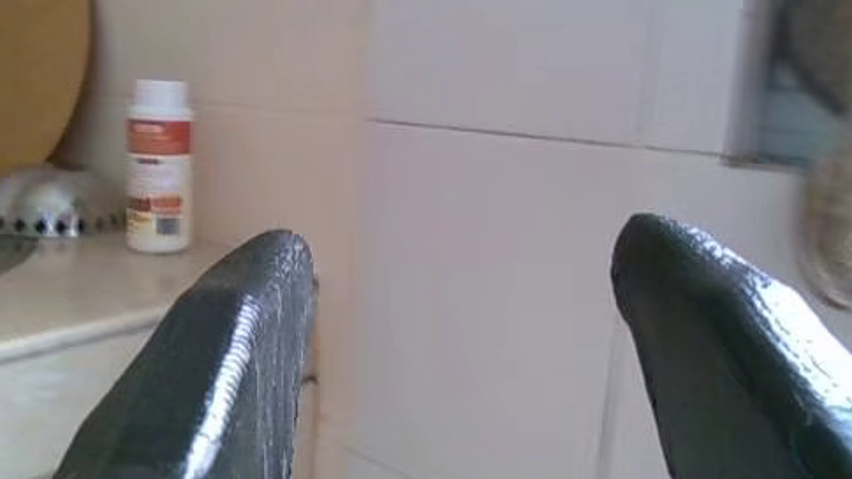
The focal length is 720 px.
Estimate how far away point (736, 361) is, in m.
0.066
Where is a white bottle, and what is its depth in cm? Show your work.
Location: (161, 118)
Endpoints: (158, 252), (160, 82)
Span in the image = sqrt((160 - 158)^2 + (252 - 82)^2) = 170 px
Actual span: about 13.0 cm
Distance = focal length * actual span / span in the image = 720 * 13.0 / 170 = 55.1 cm
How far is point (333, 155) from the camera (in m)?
0.523
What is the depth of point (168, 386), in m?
0.062
